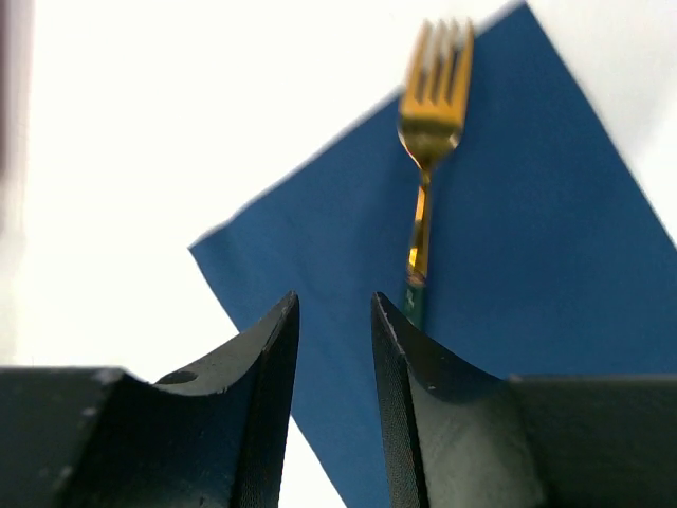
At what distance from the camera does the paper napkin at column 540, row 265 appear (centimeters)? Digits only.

17.4

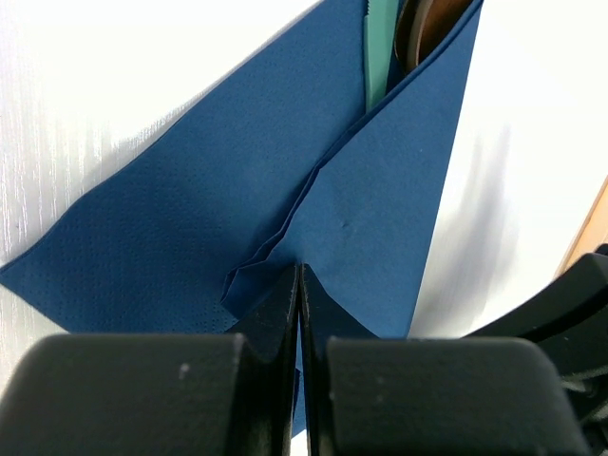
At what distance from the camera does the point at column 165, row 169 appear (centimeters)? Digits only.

11.3

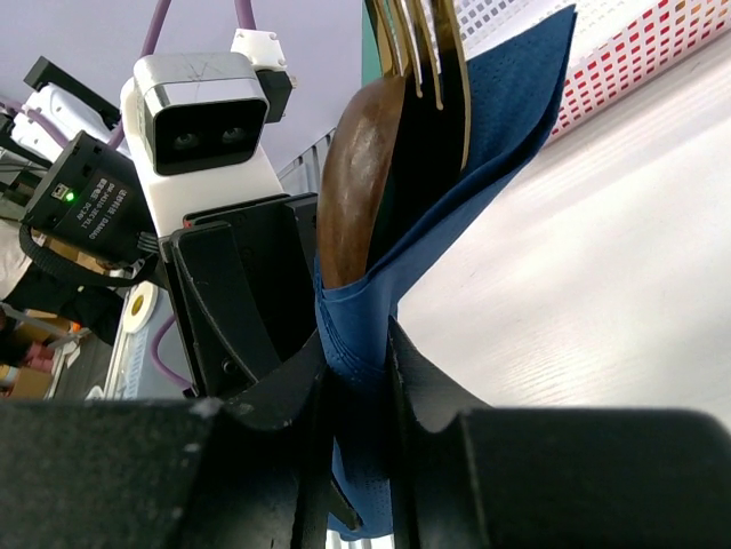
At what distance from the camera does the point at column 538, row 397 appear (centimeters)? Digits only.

32.7

